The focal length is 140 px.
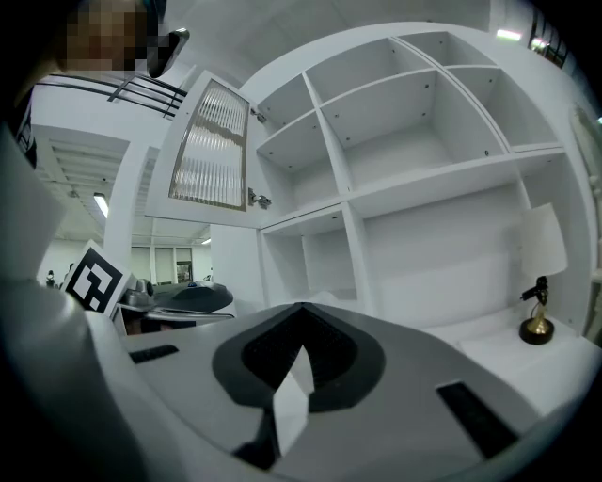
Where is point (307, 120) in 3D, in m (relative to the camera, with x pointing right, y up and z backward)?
(0.013, 0.381, -0.382)

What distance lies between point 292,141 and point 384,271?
23.02 inches

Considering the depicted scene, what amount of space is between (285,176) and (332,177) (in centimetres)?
21.9

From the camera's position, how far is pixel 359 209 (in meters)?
0.369

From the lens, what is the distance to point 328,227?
0.479 metres

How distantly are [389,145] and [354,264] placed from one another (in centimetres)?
49.9

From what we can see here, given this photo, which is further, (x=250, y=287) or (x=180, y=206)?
(x=250, y=287)

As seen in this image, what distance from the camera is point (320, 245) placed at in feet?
1.911

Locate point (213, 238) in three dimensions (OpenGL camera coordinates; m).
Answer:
(-0.877, -0.008, -1.267)

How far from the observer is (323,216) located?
0.333 m

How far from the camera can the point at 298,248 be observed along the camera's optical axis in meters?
0.584

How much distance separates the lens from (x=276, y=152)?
20.52 inches

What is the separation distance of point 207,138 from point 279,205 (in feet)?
1.118

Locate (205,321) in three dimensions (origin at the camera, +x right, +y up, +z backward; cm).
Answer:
(-10.3, -8.8, -12.0)

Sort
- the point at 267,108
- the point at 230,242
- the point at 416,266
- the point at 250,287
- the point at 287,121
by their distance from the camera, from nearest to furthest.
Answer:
the point at 416,266, the point at 267,108, the point at 287,121, the point at 250,287, the point at 230,242

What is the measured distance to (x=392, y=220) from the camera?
452 millimetres

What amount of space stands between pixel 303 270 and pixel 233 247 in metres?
0.717

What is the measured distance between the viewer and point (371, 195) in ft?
0.906

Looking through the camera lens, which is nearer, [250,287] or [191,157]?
[191,157]

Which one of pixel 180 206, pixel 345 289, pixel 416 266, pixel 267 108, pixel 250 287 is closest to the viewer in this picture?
pixel 180 206

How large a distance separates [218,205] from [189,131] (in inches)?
9.37

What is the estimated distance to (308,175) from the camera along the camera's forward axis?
2.076 feet

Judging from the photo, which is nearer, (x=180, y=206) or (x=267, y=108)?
(x=180, y=206)
